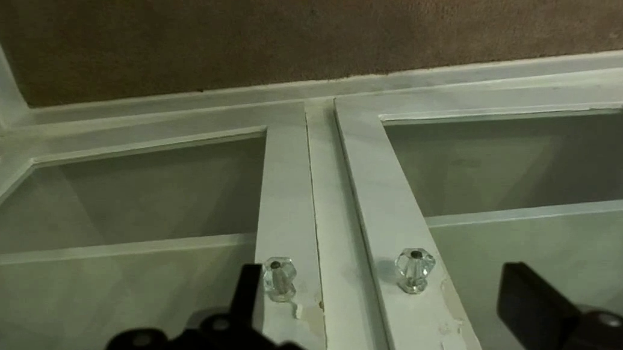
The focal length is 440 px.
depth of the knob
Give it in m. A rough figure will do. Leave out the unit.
0.34
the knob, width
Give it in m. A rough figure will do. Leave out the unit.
0.03
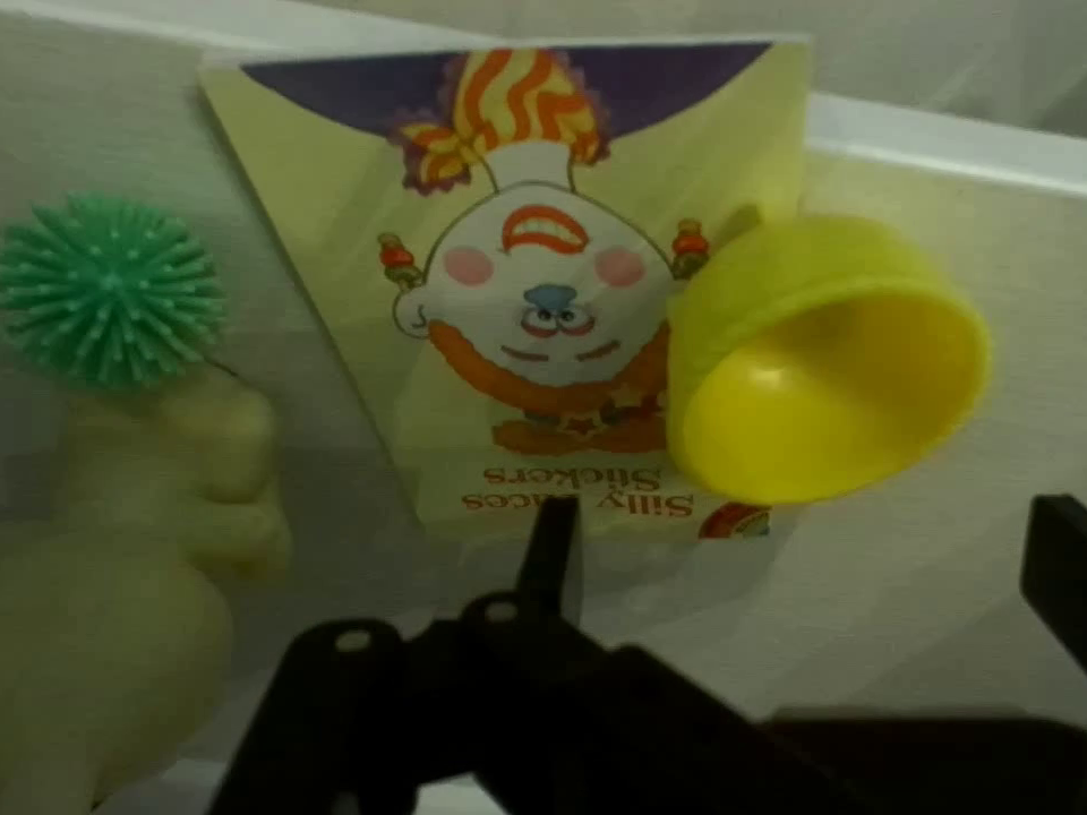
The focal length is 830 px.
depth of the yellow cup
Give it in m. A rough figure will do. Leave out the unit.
0.17
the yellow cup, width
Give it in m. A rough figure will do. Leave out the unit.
0.06
